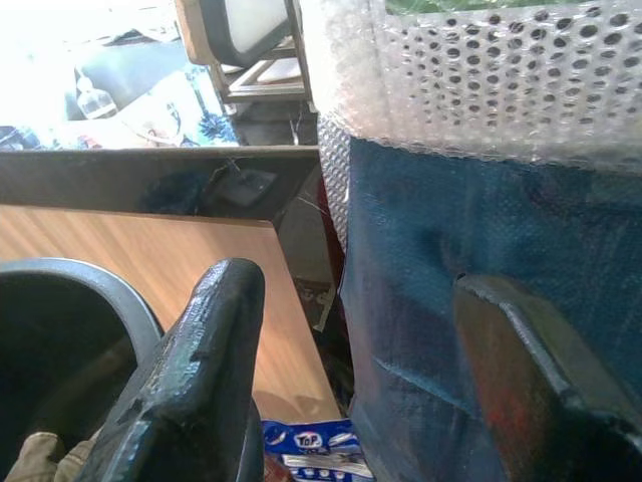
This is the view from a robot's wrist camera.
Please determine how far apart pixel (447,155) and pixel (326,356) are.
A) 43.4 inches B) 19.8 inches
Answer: B)
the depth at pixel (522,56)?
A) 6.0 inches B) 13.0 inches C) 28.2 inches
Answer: A)
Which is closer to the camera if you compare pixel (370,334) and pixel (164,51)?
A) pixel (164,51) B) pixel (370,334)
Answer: B)
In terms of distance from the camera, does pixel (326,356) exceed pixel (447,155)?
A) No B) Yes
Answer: B)
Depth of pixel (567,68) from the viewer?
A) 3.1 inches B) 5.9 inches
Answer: B)
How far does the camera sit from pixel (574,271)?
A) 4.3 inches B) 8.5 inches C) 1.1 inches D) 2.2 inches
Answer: B)
